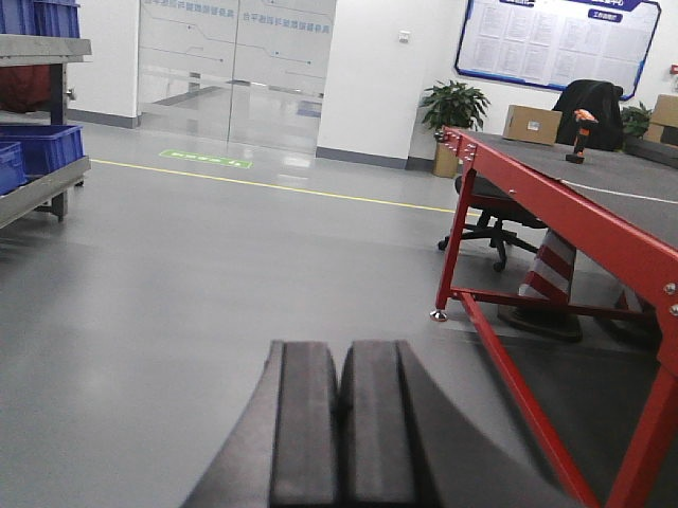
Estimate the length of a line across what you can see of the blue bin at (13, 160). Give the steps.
Physical size ≈ 16.8 cm
Edge pixels: (13, 143), (13, 188)
Size in the image = 188 - 143 = 45 px
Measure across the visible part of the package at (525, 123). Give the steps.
Physical size ≈ 23.6 cm
Edge pixels: (507, 121), (557, 128)
Size in the image = √((557 - 507)² + (128 - 121)²) = 50 px
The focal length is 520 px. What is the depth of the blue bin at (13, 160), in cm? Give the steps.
Distance from the camera = focal length · physical size / size in the image = 520 · 16.8 / 45 = 194.1 cm
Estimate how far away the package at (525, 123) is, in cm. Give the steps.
Distance from the camera = focal length · physical size / size in the image = 520 · 23.6 / 50 = 245.4 cm
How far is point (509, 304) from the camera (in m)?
2.249
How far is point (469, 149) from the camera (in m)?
2.098
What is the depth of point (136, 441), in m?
1.341
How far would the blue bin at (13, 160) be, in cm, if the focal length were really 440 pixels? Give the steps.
Distance from the camera = focal length · physical size / size in the image = 440 · 16.8 / 45 = 164.3 cm
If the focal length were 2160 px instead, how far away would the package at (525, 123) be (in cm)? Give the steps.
Distance from the camera = focal length · physical size / size in the image = 2160 · 23.6 / 50 = 1019.5 cm
